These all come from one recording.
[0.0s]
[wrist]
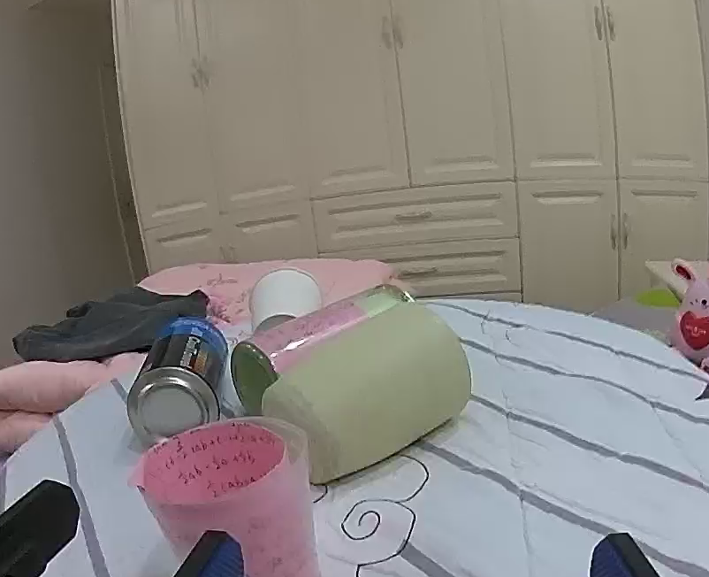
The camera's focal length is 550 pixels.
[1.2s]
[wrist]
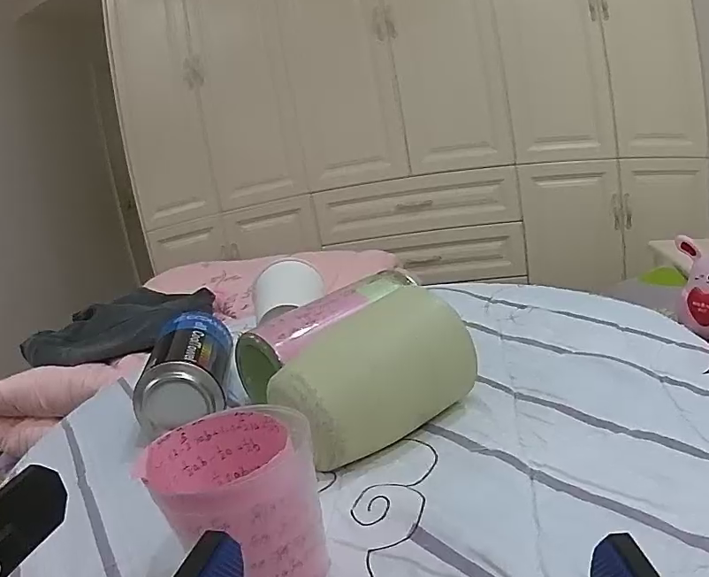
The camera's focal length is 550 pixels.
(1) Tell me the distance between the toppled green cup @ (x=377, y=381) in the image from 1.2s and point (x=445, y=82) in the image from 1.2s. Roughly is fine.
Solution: About 189 cm.
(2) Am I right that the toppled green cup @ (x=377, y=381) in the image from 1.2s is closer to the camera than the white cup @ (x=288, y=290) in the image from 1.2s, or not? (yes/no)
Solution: Yes.
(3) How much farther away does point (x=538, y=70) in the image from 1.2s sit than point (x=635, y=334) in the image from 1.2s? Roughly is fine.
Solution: It's 149 cm farther away.
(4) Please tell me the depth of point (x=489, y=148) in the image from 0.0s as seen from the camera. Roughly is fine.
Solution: 199 cm or so.
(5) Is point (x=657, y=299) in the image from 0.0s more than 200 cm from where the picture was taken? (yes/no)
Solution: No.
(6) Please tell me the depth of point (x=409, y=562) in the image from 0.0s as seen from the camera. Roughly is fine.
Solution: Depth: 21 cm.
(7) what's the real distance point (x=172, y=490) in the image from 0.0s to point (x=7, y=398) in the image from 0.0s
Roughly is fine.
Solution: Estimated: 115 cm.
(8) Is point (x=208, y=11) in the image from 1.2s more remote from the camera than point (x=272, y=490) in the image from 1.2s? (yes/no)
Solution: Yes.
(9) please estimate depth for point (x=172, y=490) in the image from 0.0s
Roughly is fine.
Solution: 20 cm from the camera.
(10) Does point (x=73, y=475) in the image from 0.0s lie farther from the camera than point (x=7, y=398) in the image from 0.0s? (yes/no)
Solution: No.
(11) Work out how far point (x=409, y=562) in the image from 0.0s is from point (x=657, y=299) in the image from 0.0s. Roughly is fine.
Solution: Looks like 133 cm.
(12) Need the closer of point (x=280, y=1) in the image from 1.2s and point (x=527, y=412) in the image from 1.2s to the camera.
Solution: It's point (x=527, y=412) in the image from 1.2s.
